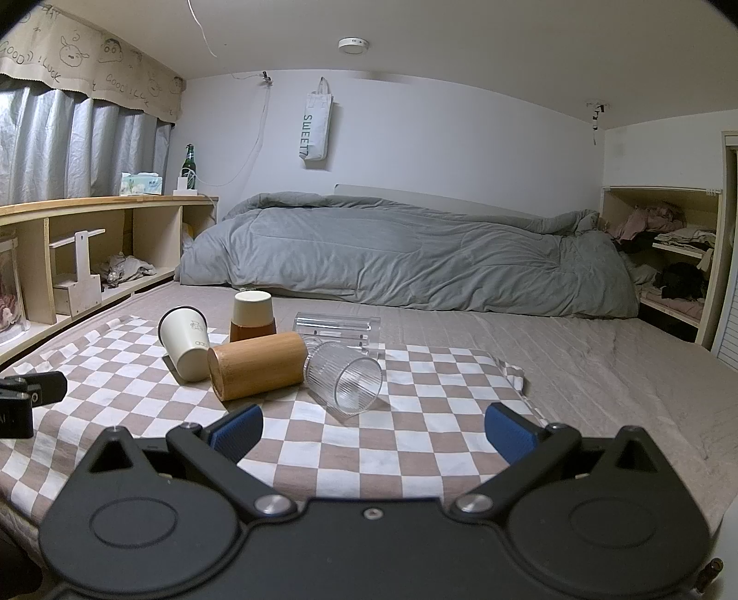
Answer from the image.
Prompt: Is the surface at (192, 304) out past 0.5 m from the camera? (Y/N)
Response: Y

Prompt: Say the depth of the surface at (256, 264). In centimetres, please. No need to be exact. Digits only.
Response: 109

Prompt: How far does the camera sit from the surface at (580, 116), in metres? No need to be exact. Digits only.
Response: 1.28

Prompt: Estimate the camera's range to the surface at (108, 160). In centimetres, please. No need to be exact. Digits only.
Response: 92

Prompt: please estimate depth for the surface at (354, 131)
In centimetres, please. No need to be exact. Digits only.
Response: 136

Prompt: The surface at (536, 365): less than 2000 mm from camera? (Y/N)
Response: Y

